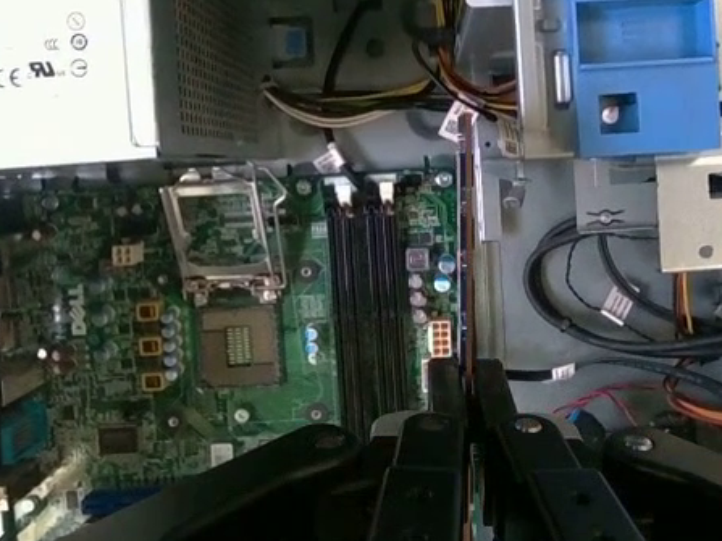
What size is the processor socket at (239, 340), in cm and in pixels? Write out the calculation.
True size ≈ 4.2 cm
Edge pixels: (239, 306), (239, 386)
Size in the image = 386 - 306 = 80 px
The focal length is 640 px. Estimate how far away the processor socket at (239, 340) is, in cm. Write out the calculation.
Depth = focal length * true size / size in the image = 640 * 4.2 / 80 = 33.6 cm
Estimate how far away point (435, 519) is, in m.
0.080
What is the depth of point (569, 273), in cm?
33.7
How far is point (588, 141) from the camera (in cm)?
17.2
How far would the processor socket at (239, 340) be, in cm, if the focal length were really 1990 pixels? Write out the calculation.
Depth = focal length * true size / size in the image = 1990 * 4.2 / 80 = 104.5 cm
